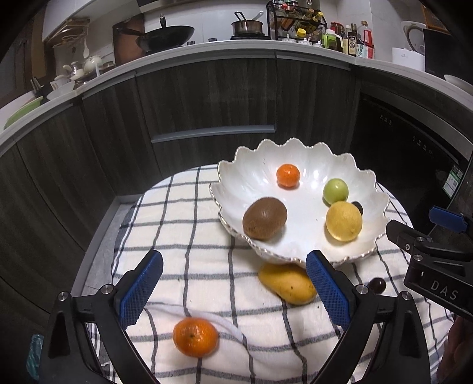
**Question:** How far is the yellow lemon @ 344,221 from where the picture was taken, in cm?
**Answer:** about 21.0 cm

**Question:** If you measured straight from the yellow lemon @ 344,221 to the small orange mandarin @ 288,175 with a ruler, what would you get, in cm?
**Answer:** about 14.0 cm

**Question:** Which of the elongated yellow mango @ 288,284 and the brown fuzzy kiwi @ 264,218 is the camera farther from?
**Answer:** the brown fuzzy kiwi

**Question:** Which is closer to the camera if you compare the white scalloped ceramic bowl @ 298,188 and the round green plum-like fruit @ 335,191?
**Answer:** the round green plum-like fruit

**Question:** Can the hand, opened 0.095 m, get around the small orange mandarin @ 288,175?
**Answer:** yes

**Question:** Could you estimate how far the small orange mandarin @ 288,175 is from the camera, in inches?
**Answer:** about 12.6 in

